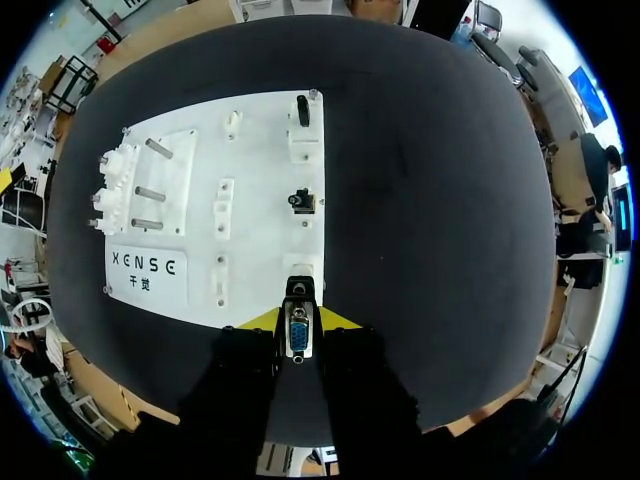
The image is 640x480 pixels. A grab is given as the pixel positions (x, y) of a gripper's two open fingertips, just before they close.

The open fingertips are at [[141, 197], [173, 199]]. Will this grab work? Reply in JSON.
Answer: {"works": true}

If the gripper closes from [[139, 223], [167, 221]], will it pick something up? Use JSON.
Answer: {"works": false, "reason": "off_balance"}

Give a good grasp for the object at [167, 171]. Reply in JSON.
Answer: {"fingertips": [[133, 195], [163, 247]]}

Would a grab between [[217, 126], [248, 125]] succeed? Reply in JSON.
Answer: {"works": true}

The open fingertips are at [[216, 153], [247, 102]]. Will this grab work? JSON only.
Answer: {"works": true}

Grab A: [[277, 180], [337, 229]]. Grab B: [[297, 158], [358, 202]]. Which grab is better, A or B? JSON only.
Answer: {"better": "A", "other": "misses"}

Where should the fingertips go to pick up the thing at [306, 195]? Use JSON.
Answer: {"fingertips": [[279, 209], [327, 199]]}

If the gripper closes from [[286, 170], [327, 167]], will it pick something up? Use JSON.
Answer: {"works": false, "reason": "misses"}

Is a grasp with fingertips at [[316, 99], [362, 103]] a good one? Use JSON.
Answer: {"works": false, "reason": "misses"}

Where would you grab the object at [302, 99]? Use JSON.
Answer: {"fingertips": [[282, 120], [325, 121]]}

